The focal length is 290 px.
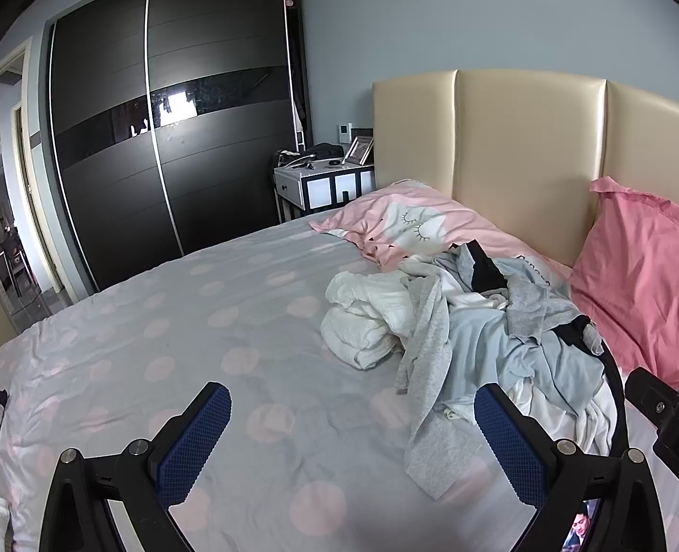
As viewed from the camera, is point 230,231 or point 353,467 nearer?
point 353,467

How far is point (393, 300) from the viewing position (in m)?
0.418

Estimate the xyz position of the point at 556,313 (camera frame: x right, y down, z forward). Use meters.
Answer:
(0.310, 0.046, 0.338)

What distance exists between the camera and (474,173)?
733 millimetres

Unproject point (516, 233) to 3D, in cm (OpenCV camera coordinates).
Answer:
(45.7, -12.1, 66.6)

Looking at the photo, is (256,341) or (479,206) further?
(479,206)

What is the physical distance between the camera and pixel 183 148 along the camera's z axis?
1.353 m

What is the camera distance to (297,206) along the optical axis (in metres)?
1.252

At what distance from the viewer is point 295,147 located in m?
1.648

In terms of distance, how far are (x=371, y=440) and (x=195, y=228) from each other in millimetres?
1578

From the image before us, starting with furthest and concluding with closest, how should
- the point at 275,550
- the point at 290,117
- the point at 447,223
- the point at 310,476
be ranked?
the point at 290,117 → the point at 447,223 → the point at 310,476 → the point at 275,550

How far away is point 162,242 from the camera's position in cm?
149.0

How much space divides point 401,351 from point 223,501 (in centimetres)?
35.4

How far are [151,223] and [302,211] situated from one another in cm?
94.2

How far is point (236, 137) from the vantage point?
4.798 feet

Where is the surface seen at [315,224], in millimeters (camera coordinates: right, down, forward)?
(-75, -162, 918)

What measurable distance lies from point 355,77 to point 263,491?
1501 millimetres

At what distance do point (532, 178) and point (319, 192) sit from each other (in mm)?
790

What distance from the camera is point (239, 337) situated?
0.530m

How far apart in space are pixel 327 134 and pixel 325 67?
0.404 m

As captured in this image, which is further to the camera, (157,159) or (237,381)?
(157,159)

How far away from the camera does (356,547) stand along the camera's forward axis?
21.3cm

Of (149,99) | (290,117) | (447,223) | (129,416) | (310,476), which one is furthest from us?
(290,117)
